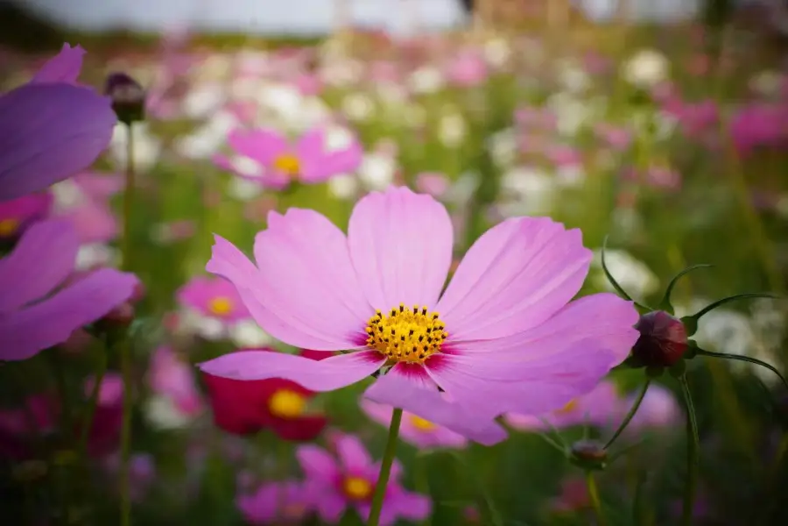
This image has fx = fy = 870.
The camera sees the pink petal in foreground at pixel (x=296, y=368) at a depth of 15.3 centimeters.
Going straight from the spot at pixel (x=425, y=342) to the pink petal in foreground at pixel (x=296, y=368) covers 4.6 centimeters.
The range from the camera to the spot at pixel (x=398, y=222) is 20.0 centimeters.
